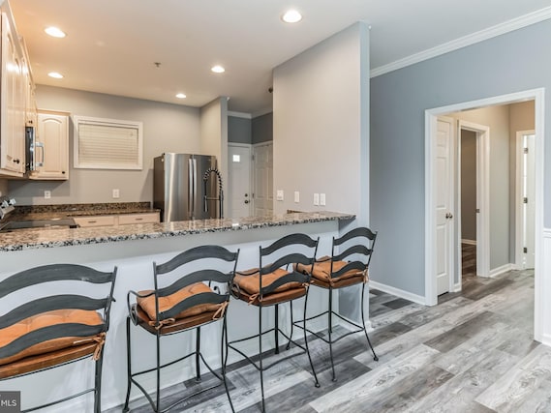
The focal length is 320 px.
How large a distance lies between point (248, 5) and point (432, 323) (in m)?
3.30

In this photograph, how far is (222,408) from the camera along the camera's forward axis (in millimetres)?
1926

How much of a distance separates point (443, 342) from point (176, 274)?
2299 mm

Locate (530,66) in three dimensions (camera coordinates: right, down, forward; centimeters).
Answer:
(215, -119, 280)

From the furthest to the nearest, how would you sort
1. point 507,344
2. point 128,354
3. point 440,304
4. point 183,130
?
point 183,130, point 440,304, point 507,344, point 128,354

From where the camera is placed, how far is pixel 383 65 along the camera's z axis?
386 centimetres

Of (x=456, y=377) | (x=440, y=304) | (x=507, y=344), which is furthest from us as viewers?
(x=440, y=304)

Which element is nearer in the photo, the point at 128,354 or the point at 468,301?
the point at 128,354

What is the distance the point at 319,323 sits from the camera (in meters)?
3.00

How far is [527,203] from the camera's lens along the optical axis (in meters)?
4.94

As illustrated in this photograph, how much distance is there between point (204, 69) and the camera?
3.87 metres

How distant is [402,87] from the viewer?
148 inches

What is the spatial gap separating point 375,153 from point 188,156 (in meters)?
2.63

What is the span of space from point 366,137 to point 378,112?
1.34 m

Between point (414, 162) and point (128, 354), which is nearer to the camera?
point (128, 354)

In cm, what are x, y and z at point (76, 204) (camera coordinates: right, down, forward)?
(-299, -3, 468)

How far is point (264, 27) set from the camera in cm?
289

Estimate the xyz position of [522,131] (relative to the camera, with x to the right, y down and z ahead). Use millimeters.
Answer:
(3604, -1105, 4832)

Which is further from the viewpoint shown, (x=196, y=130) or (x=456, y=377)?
(x=196, y=130)

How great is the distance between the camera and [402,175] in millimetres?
3830

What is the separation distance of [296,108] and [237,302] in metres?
2.21

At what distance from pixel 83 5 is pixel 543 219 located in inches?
163

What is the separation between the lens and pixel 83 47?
10.6ft
